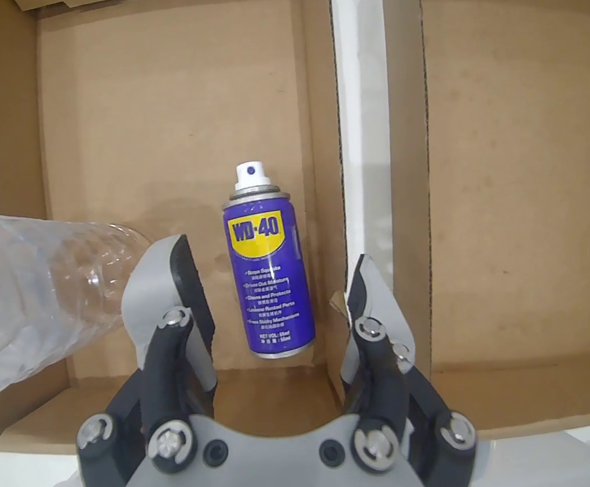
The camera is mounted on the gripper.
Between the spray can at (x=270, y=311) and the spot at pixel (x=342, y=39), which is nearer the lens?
spray can at (x=270, y=311)
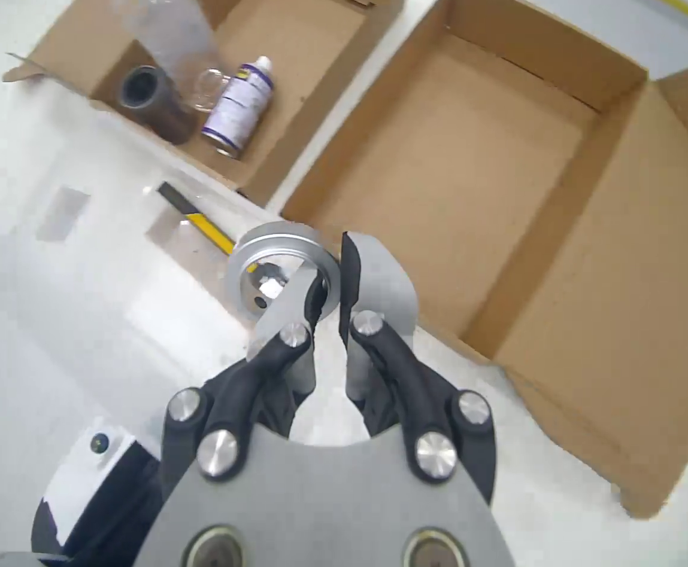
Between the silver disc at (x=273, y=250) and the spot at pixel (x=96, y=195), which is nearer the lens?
silver disc at (x=273, y=250)
